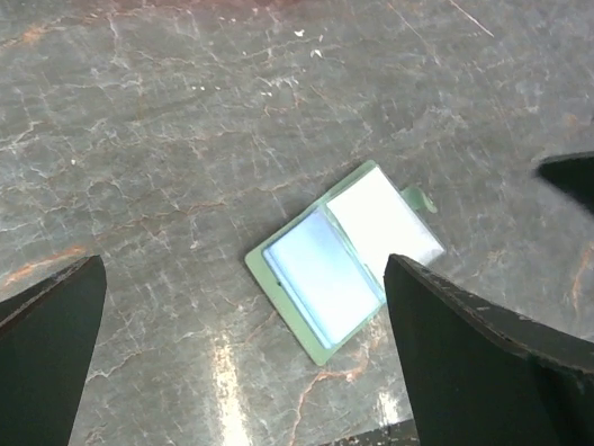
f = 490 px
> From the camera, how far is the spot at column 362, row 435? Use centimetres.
39.0 centimetres
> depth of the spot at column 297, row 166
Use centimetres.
41.8 centimetres
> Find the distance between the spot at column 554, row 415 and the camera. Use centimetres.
7.2 centimetres
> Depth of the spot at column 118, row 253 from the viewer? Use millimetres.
337 millimetres
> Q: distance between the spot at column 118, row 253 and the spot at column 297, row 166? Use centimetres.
16.6 centimetres
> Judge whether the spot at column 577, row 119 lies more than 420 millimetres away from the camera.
Yes
